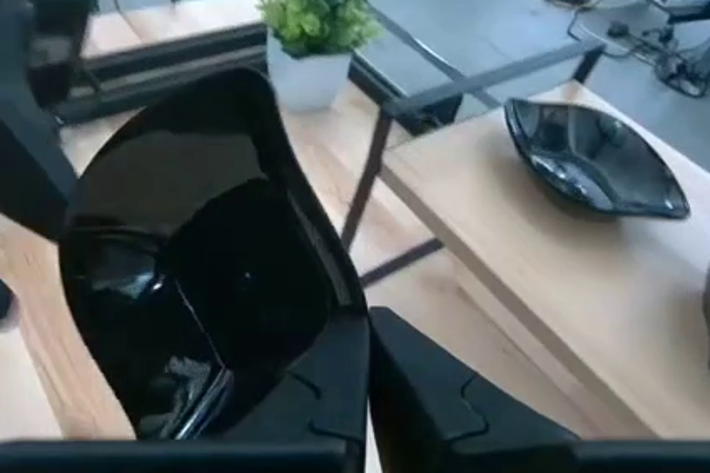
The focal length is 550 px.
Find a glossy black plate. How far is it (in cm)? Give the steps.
Position in the image: (587, 154)
Opposite edges: (509, 126), (684, 196)
Apparent span = sqrt((684 - 509)^2 + (196 - 126)^2) = 188 px
Real span ≈ 9.6 cm
Depth = focal length * real span / apparent span = 550 * 9.6 / 188 = 28.1 cm
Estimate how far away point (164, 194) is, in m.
0.133
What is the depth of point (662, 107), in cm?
254.8
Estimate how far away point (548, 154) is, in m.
0.293
